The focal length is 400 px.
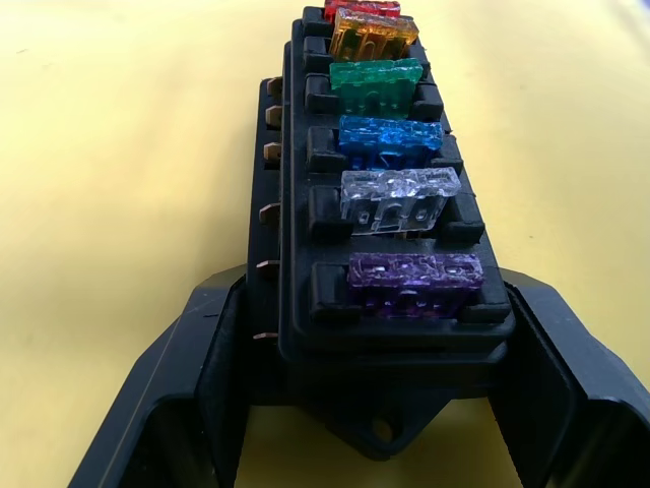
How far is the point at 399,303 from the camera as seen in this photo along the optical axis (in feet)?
0.21

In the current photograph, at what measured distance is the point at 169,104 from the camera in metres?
0.14

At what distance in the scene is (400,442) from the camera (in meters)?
0.07

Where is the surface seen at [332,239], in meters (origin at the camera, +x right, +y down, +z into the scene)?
(0.002, -0.001, 0.071)

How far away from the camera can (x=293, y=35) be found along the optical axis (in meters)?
0.11

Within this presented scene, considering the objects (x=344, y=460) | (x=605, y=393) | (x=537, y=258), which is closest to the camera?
(x=605, y=393)

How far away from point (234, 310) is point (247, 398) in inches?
0.67

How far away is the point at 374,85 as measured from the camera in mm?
92

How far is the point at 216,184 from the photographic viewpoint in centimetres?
11.7

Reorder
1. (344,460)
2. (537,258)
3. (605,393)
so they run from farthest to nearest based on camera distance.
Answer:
(537,258)
(344,460)
(605,393)

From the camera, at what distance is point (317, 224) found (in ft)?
0.23

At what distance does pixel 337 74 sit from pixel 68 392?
0.09 m

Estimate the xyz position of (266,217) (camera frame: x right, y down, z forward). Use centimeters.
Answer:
(-1.2, -0.6, 8.8)

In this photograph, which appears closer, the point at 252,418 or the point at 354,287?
the point at 354,287

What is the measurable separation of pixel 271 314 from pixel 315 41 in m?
0.07

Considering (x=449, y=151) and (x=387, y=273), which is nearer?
(x=387, y=273)

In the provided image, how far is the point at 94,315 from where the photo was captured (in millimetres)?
93

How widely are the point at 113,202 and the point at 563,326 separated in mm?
112

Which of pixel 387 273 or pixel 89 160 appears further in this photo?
pixel 89 160

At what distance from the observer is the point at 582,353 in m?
0.06

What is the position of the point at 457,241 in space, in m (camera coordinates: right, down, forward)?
(0.025, 0.000, 0.073)

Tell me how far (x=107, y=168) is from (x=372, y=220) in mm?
88
